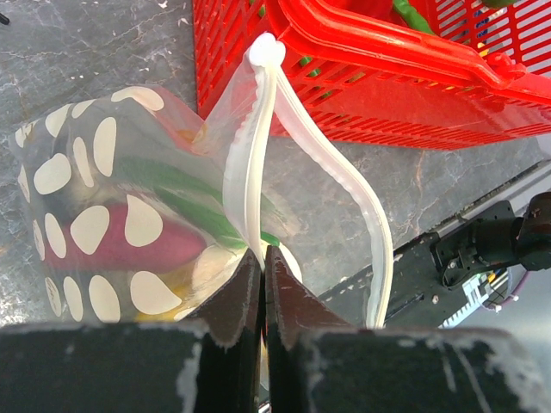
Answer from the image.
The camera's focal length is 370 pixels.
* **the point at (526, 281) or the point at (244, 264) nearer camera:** The point at (244, 264)
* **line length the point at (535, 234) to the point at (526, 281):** 8.4 inches
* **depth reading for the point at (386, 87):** 10.3 inches
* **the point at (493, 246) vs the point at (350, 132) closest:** The point at (350, 132)
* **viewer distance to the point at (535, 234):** 17.2 inches
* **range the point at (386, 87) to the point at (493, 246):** 14.1 inches
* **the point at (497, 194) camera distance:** 23.6 inches
